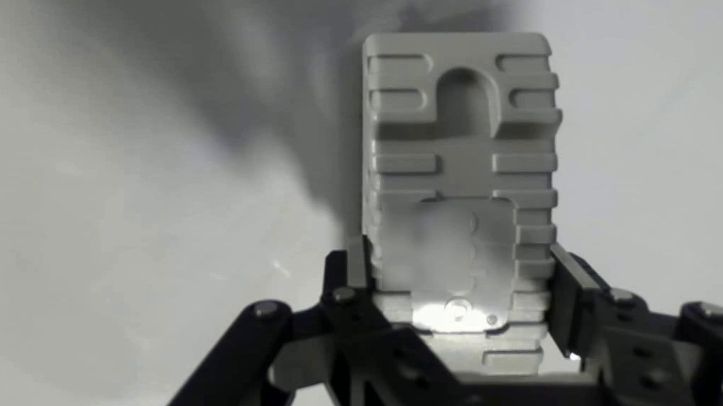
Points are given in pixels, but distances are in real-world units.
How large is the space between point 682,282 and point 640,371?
0.171 m

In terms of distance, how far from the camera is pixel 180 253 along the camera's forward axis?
18.2 cm

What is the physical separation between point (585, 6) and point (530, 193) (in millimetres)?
83

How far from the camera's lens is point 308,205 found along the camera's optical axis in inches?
7.49

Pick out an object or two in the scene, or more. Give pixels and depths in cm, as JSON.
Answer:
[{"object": "grey ribbed eraser", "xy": [467, 163], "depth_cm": 14.7}]

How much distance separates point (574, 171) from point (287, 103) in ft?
0.373

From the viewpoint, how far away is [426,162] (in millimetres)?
146

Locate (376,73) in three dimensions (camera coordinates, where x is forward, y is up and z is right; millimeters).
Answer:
(147, 37, 4)

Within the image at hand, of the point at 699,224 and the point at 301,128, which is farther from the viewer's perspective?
the point at 699,224

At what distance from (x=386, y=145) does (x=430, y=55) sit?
2.8cm

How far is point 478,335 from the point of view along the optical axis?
0.150 m

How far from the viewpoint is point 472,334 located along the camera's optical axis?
15.0 cm

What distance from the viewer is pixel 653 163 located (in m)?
0.209

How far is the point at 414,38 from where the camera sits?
0.149 m

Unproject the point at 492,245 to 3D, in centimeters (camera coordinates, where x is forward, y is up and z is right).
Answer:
(14.8, -1.2, 3.7)

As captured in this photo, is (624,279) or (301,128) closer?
(301,128)

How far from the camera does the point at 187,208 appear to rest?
17.9cm
